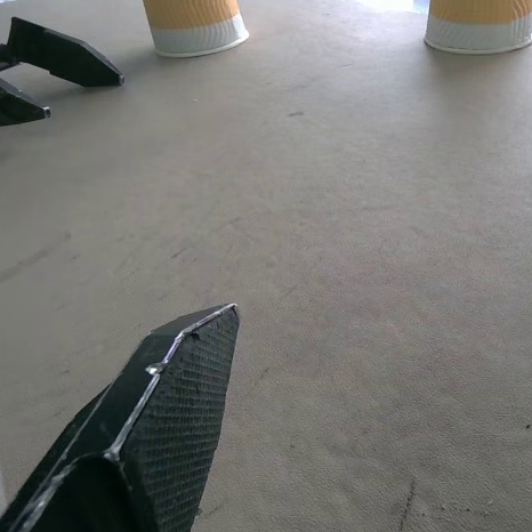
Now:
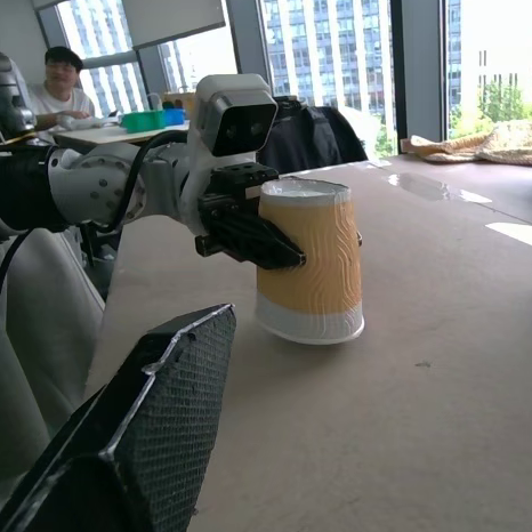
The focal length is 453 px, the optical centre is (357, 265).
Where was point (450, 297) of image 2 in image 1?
[320, 60]
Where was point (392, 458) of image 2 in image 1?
[271, 187]
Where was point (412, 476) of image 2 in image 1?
[293, 196]
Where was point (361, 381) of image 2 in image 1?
[232, 138]
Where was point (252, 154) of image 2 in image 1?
out of view
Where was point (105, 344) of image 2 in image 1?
out of view
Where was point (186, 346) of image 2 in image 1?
on the gripper
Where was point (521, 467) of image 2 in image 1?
[397, 171]
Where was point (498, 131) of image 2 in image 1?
out of view
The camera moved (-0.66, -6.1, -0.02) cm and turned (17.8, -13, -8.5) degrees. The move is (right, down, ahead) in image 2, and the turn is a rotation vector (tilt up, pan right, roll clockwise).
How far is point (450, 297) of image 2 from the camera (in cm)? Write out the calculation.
Same point in image 1: (320, 60)
Lens distortion: small
Corrected for the turn = (320, 60) rotated by (-17.8, 13, 8.5) degrees = (441, 216)
Parallax in y = 216 - 297 = -81 px
Pixels from centre = 216 - 265 = -49 px
Depth = (focal length × move down - pixels from centre × move ahead) / parallax = (453 × (-6.1) - (-49) × (-0.02)) / (-81) = (-2763.3 - 0.98) / (-81) = -2764.28 / (-81) = 34.1 cm
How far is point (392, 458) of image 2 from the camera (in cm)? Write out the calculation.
Same point in image 1: (271, 187)
Lens distortion: small
Corrected for the turn = (271, 187) rotated by (-17.8, 13, 8.5) degrees = (377, 325)
Parallax in y = 325 - 458 = -133 px
Pixels from centre = 325 - 265 = 60 px
Depth = (focal length × move down - pixels from centre × move ahead) / parallax = (453 × (-6.1) - 60 × (-0.02)) / (-133) = (-2763.3 - (-1.2)) / (-133) = -2762.1 / (-133) = 20.8 cm
